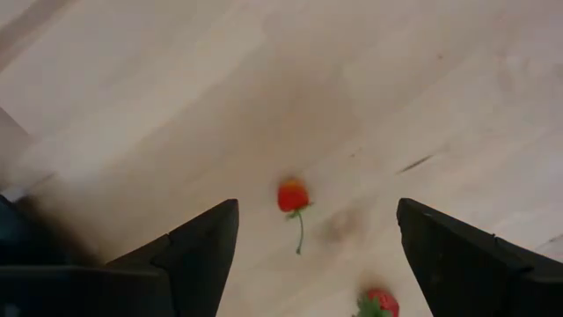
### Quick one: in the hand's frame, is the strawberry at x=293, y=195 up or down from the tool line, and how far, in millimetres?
The gripper should go 45 millimetres down.

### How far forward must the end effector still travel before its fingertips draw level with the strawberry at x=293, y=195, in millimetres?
About 102 millimetres, forward only.

